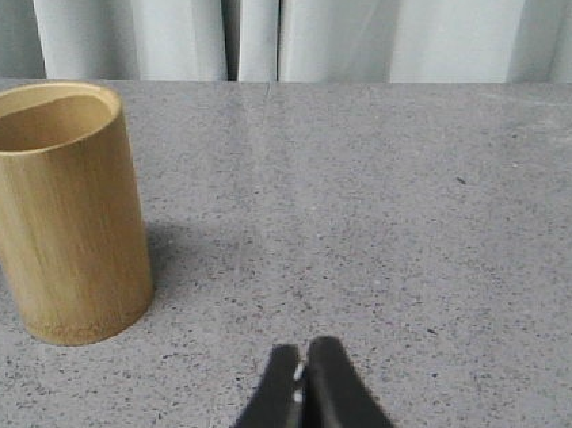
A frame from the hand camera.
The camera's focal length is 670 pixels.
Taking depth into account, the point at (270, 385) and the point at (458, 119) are 0.552 m apart.
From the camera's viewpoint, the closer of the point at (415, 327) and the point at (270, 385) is the point at (270, 385).
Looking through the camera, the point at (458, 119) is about 0.612 m away.
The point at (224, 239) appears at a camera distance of 0.469 m.
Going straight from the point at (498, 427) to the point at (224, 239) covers 0.220 m.
